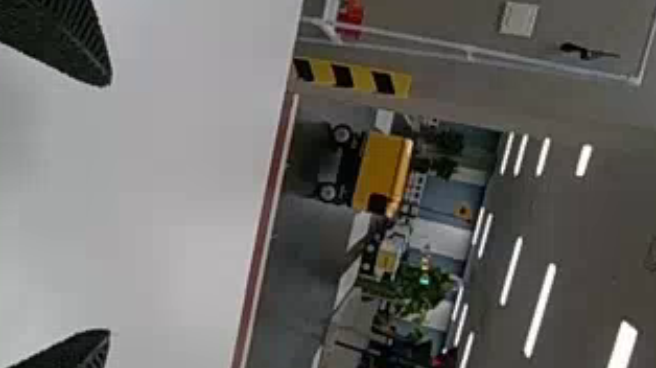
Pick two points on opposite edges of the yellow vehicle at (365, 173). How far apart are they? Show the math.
True span ≈ 71.3 cm
Opposite edges: (356, 210), (375, 133)
Apparent span = √((375 − 356)² + (210 − 133)²) = 79 px
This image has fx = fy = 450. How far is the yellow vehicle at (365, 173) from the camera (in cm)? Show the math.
Distance = focal length × true span / apparent span = 450 × 71.3 / 79 = 406.1 cm
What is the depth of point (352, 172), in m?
4.260
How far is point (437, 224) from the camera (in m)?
11.834
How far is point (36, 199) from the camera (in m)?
0.242
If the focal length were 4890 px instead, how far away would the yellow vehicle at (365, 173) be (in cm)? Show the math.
Distance = focal length × true span / apparent span = 4890 × 71.3 / 79 = 4413.4 cm
